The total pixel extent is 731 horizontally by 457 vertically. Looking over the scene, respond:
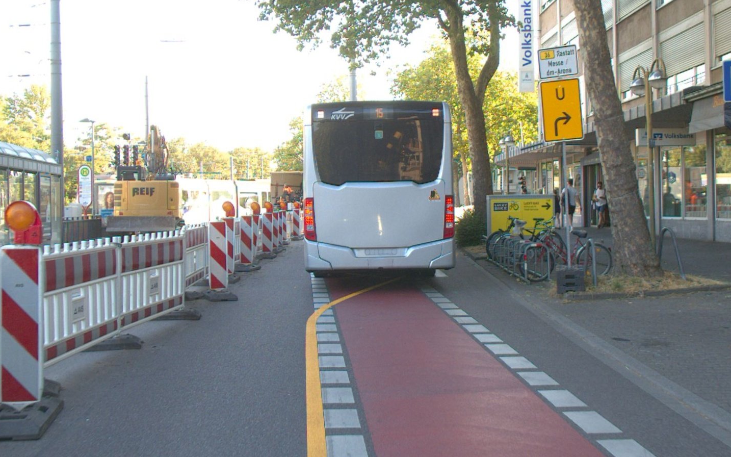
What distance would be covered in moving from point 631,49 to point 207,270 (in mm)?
19007

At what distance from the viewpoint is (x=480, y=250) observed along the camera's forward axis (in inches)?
908

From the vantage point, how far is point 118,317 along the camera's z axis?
8.63 meters

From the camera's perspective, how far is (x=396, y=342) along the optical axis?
9002mm

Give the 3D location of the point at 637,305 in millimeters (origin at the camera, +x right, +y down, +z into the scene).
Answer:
(3826, 1023, 11641)

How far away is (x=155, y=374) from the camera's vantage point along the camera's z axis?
24.0 feet

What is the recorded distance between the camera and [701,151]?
24114 mm

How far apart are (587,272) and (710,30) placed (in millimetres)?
10708

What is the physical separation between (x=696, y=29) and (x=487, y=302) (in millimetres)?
14794

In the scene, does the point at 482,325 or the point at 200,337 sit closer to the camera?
the point at 200,337

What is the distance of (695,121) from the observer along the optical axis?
1815cm

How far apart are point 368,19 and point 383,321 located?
2134 centimetres

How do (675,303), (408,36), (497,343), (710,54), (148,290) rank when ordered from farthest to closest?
1. (408,36)
2. (710,54)
3. (675,303)
4. (148,290)
5. (497,343)

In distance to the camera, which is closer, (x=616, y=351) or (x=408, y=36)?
(x=616, y=351)

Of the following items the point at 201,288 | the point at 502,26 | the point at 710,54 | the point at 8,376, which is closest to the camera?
the point at 8,376

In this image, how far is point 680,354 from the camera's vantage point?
321 inches

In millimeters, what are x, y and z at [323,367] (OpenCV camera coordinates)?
(-385, 1211, 7584)

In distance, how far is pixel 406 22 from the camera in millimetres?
30239

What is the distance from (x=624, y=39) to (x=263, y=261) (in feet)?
51.1

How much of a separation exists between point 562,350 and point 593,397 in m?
2.08

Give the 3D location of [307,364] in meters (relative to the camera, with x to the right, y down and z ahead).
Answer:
(-0.54, 1.21, 7.72)

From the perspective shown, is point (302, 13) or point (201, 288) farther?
point (302, 13)

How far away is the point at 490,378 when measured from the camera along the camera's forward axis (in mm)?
7138
